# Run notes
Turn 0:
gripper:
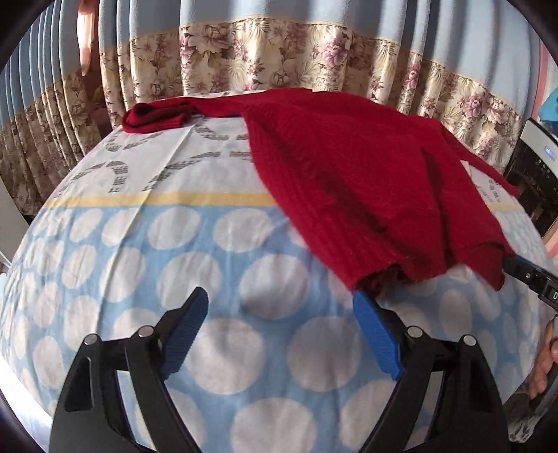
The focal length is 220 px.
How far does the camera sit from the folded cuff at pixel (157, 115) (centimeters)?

It's roughly 30.3 cm from the lens.

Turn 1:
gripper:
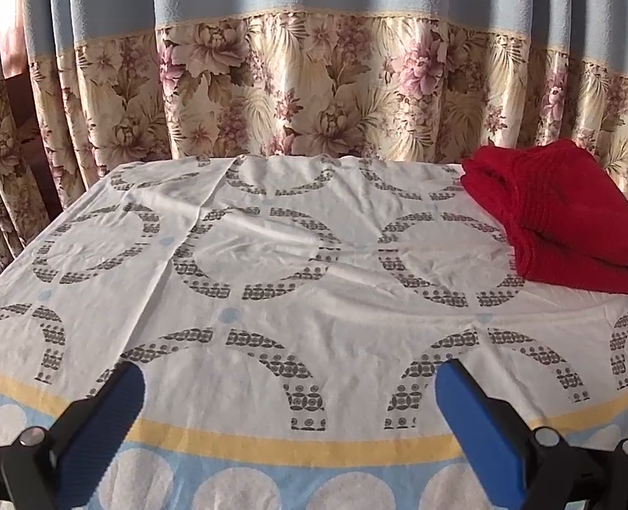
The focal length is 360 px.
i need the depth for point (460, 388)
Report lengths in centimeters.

Approximately 9.1 cm.

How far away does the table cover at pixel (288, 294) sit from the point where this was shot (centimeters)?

29.4 cm or so.

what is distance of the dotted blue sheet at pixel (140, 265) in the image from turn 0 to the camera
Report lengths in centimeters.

Around 14.0 cm.

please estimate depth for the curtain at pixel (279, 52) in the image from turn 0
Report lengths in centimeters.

52.3 cm.

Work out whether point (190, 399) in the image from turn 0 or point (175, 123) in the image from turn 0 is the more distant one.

Looks like point (175, 123) in the image from turn 0.

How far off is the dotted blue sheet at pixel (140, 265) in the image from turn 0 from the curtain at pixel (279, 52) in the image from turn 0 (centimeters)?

Estimated: 72.0 cm.

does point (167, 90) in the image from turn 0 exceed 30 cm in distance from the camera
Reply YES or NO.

YES

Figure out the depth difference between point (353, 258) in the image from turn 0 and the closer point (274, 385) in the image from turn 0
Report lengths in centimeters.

Roughly 3.0 cm.

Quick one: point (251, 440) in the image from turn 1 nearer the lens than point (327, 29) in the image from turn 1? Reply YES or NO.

YES

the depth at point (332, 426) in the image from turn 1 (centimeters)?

About 19.8 cm.

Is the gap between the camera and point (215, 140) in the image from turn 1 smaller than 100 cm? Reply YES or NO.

YES

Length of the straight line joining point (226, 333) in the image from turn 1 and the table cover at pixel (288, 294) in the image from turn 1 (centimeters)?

6.3 cm

